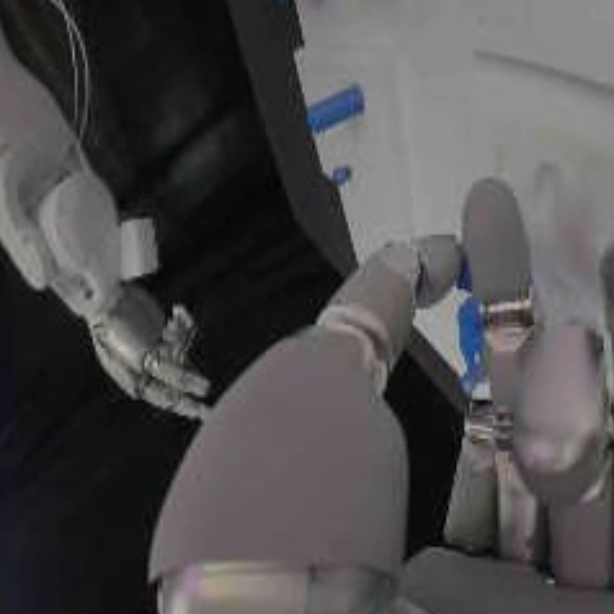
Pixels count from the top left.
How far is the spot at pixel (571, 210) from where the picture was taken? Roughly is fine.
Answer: 11 cm
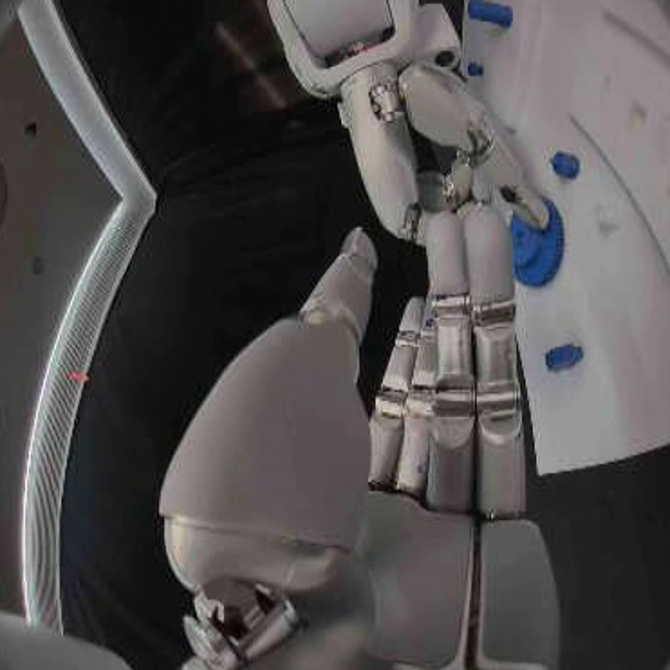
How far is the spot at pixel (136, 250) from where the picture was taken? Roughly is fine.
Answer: 110 cm
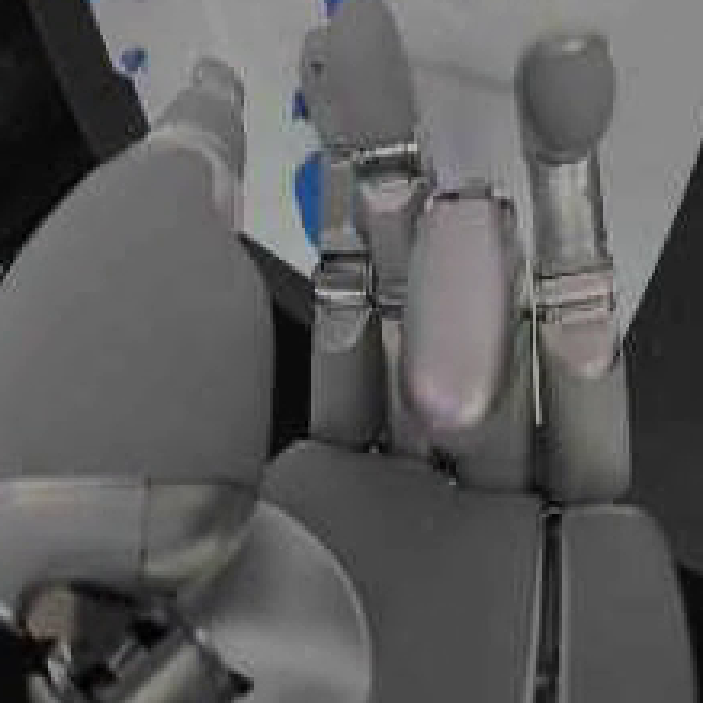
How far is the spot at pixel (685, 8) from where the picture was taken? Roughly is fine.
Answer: 8 cm
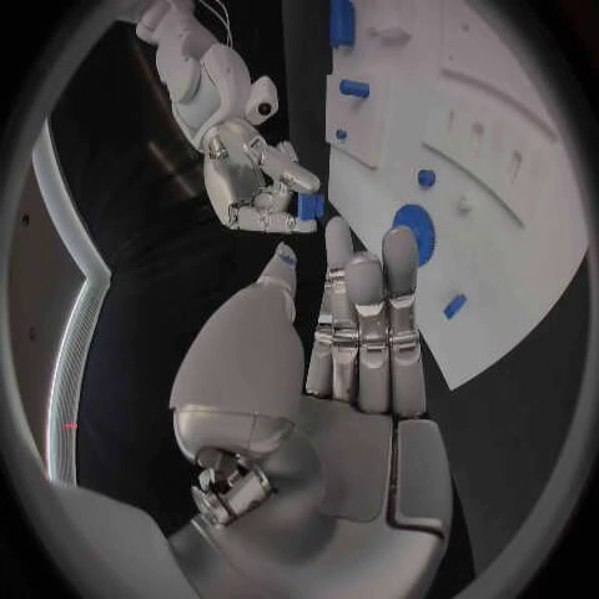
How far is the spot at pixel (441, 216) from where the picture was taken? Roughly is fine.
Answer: 13 cm
